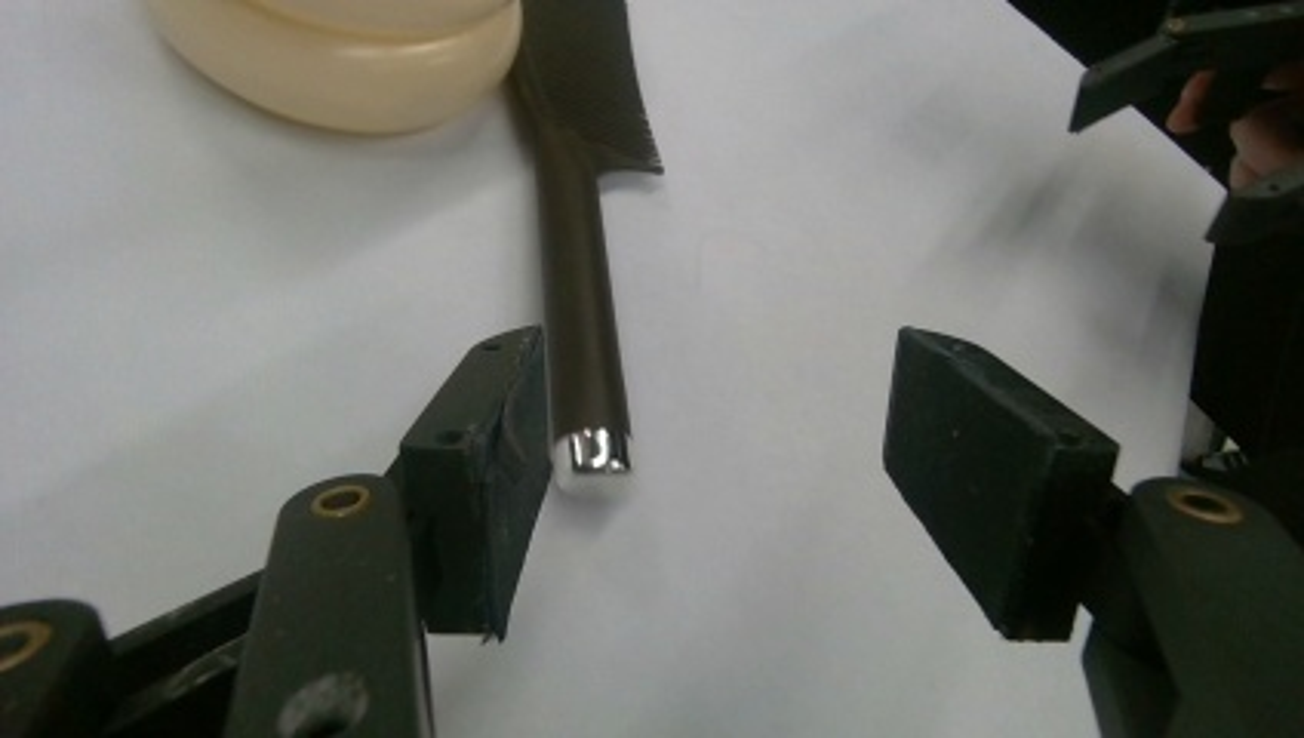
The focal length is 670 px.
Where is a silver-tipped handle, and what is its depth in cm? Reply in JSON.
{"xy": [592, 309], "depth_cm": 17.5}
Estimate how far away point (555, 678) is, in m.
0.146
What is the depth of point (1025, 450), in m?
0.074
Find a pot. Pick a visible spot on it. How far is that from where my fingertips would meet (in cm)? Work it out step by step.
Where the fingertips would meet: pixel (711, 381), depth ≈ 11.2 cm
Pot: pixel (336, 59), depth ≈ 16.7 cm
Ahead = object depth − fingertip depth = 16.7 − 11.2 = 5.5 cm
Right of the fingertips ≈ -8.9 cm
Down from the fingertips ≈ -8.0 cm
Distance = √(ahead² + right² + down²) = √(5.5² + (-8.9)² + (-8.0)²) = 13.2 cm
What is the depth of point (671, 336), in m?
0.204
